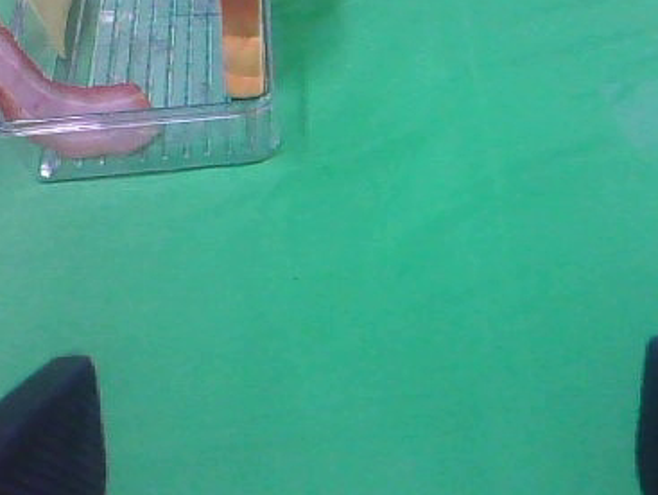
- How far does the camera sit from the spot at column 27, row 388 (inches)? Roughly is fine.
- 4 inches
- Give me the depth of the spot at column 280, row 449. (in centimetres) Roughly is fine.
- 37 centimetres
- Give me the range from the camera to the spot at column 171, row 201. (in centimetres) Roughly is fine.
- 45 centimetres
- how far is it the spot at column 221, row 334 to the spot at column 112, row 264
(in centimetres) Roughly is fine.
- 7 centimetres
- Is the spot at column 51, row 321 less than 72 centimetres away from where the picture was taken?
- yes
